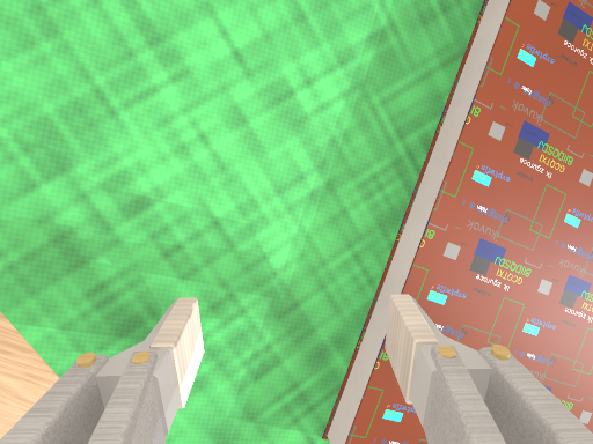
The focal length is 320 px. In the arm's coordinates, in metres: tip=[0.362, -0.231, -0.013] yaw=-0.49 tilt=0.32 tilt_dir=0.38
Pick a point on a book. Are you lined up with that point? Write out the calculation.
Book: pixel (496, 221)
Going straight down, the gripper lands at: (287, 310)
Offset right in the image ≈ 0.086 m
Offset up in the image ≈ 0.037 m
Image right, in the arm's axes = (cos(yaw), sin(yaw)) = (cos(-0.49), sin(-0.49)) = (0.882, -0.471)
Image up, in the arm's axes = (-sin(yaw), cos(yaw)) = (0.471, 0.882)
Move = offset right * image right + offset up * image up = 0.086 * (0.882, -0.471) + 0.037 * (0.471, 0.882) = (0.093, -0.008) m
New position = tip + move = (0.362, -0.231) + (0.093, -0.008) = (0.455, -0.239) m
Length of the move = sqrt(0.093^2 + (-0.008)^2) = 0.093 m
Lined up (within 0.02 m)? 0.093 >= 0.02, so no
